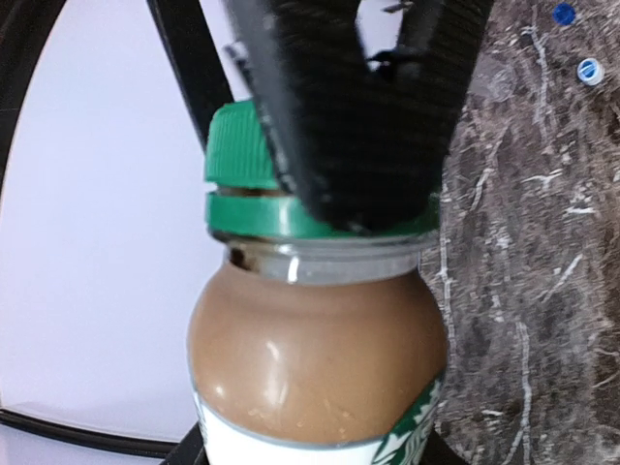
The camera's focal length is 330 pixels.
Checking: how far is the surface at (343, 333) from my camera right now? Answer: 4.7 centimetres
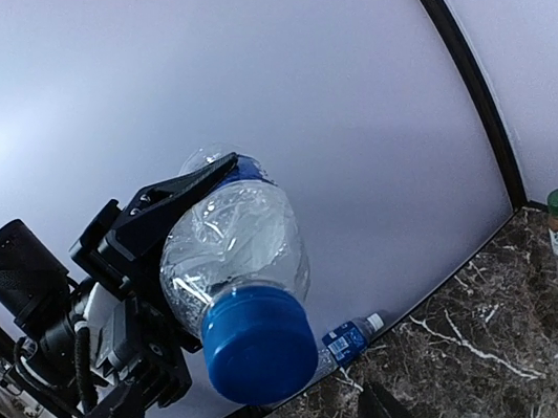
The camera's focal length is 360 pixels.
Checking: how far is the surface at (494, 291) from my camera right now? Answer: 54.4 centimetres
